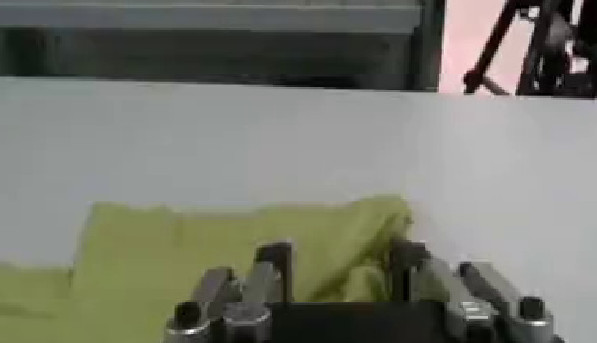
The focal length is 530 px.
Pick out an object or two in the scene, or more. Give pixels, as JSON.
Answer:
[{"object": "shirt", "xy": [348, 261]}]

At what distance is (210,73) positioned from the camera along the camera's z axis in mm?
1255

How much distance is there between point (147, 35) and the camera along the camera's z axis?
124.1 cm

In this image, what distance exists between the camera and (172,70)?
4.148 feet

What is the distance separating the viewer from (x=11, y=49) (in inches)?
48.60

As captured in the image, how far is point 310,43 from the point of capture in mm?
1155

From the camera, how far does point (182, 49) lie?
1.233 metres

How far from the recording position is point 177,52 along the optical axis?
4.063ft
